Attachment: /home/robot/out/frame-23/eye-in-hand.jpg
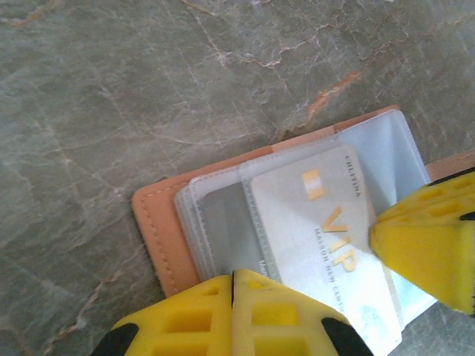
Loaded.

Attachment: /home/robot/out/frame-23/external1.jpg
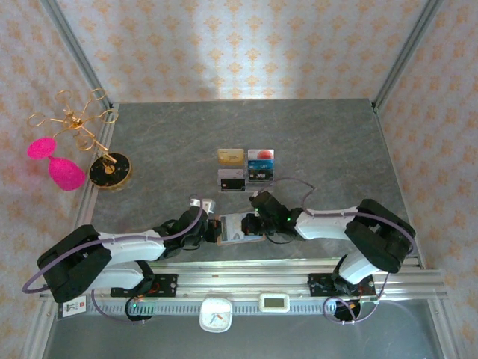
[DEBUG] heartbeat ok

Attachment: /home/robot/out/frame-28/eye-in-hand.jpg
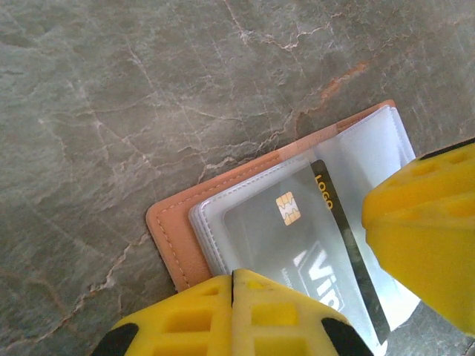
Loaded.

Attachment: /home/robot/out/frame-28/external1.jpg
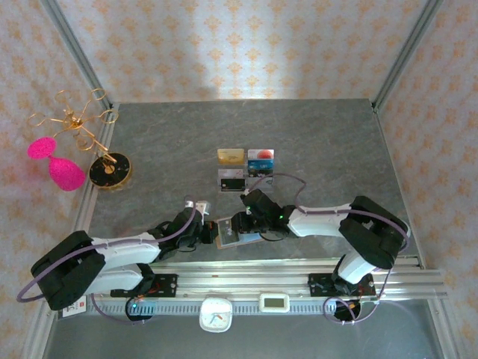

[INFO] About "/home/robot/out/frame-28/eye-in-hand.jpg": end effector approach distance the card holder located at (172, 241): 7 mm
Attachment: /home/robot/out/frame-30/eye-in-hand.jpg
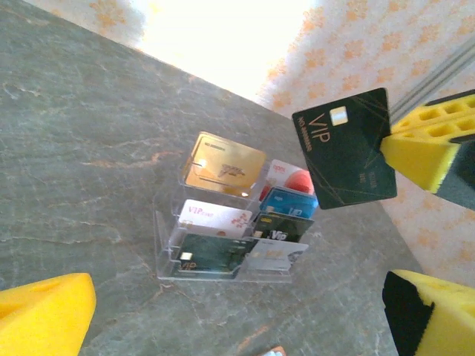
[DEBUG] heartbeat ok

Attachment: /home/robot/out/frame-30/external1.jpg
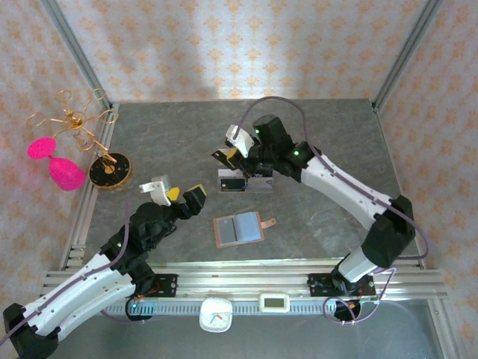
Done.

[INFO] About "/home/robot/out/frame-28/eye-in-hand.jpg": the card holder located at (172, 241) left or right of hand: Left
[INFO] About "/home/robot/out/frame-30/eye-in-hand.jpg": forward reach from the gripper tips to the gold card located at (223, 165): 227 mm
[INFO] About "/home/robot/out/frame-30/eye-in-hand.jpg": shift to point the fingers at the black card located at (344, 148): Right by 66 mm / up by 10 mm
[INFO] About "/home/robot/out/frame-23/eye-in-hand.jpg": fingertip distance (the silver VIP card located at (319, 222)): 42 mm
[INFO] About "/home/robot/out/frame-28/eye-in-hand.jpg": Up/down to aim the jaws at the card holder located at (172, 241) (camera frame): Up
